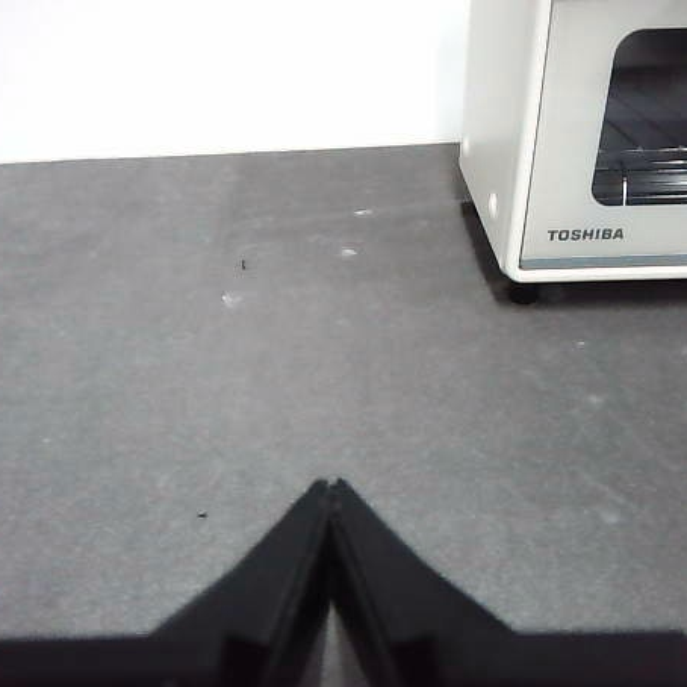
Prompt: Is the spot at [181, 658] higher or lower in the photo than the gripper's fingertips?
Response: lower

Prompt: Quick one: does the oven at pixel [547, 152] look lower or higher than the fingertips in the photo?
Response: higher

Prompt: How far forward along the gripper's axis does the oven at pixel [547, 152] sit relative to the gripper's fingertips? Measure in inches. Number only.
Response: 10.4

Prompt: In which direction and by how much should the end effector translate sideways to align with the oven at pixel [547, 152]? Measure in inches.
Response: 4.4 to the right

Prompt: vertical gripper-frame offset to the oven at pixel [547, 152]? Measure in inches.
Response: 1.9 up

